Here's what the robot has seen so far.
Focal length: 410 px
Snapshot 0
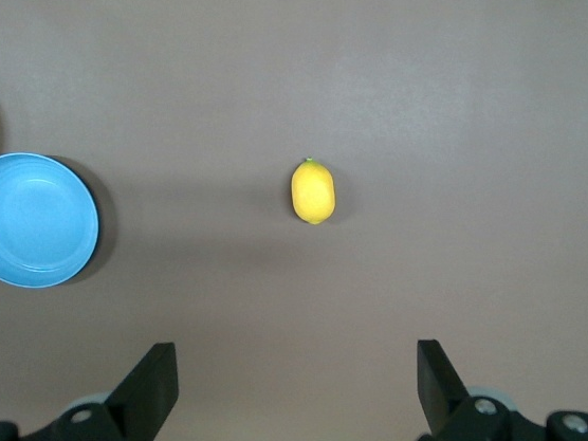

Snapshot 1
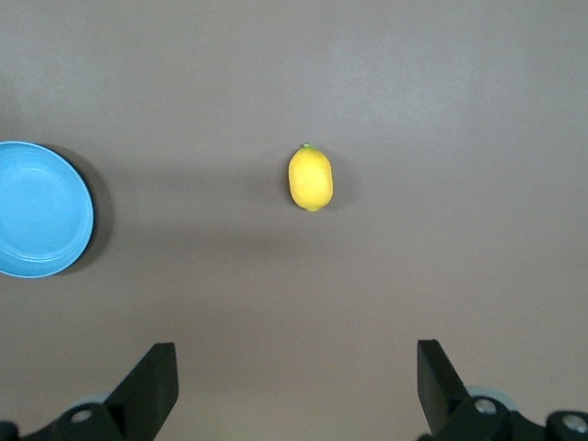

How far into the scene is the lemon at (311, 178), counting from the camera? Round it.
54 centimetres

